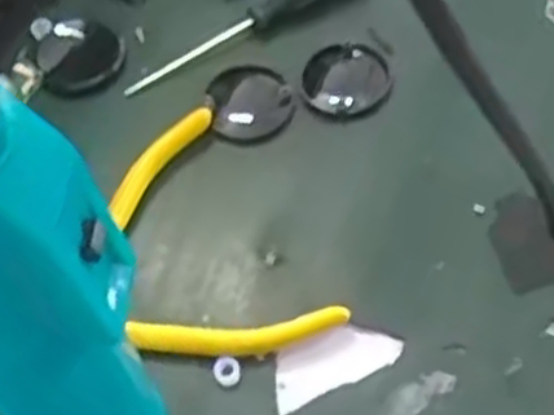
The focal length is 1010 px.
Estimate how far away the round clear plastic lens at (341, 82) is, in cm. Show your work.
Endpoints: (301, 82), (393, 82)
True size ≈ 3.8 cm
Size in the image = 393 − 301 = 92 px
Distance = focal length × true size ÷ size in the image = 1010 × 3.8 ÷ 92 = 41.7 cm
